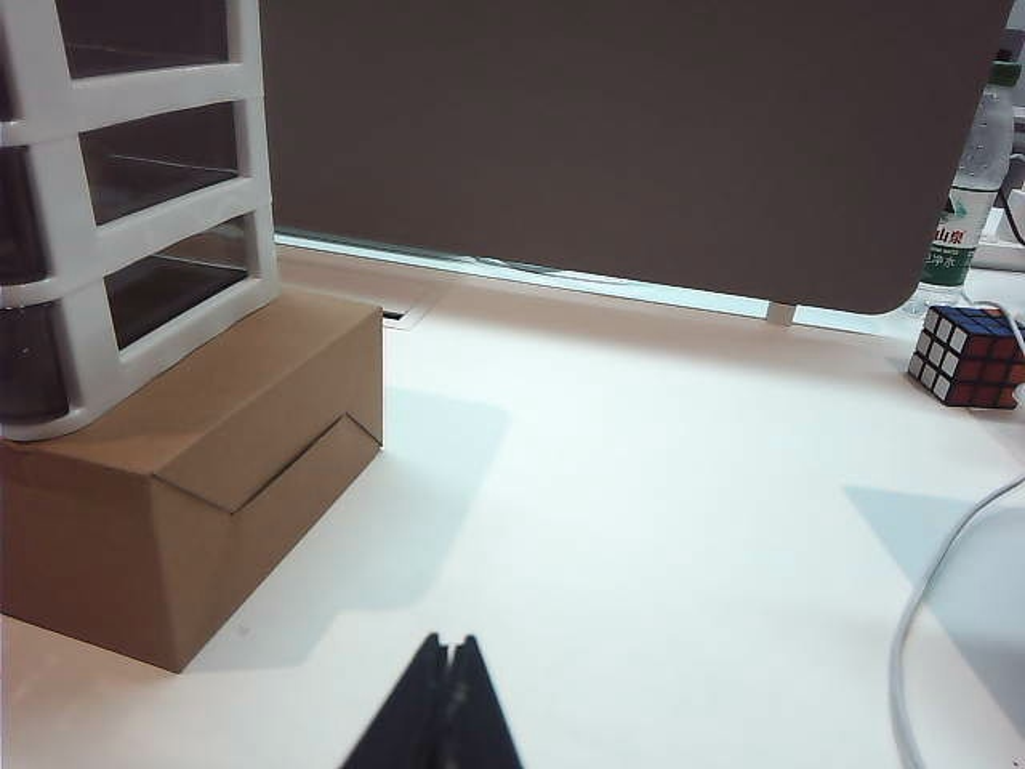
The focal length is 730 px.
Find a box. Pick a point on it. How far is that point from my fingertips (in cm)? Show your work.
Where the fingertips would meet: pixel (453, 665), depth ≈ 9.6 cm
Box: pixel (194, 481), depth ≈ 26.4 cm
Ahead = object depth − fingertip depth = 26.4 − 9.6 = 16.8 cm
Right of the fingertips ≈ -10.9 cm
Down from the fingertips ≈ -0.1 cm
Total distance = √(ahead² + right² + down²) = √(16.8² + (-10.9)² + (-0.1)²) = 20.0 cm
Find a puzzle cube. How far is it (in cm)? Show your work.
Location: (968, 358)
Opposite edges: (965, 406), (968, 307)
Size in the image = √((968 − 965)² + (406 − 307)²) = 99 px
Actual size ≈ 7.7 cm
Depth = focal length × actual size / size in the image = 730 × 7.7 / 99 = 56.8 cm
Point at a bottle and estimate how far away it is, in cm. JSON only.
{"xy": [961, 223], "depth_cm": 67.5}
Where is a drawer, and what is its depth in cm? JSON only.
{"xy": [98, 209], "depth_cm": 25.5}
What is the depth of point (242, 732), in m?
0.261
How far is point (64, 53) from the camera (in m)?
0.224
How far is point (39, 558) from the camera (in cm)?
26.5
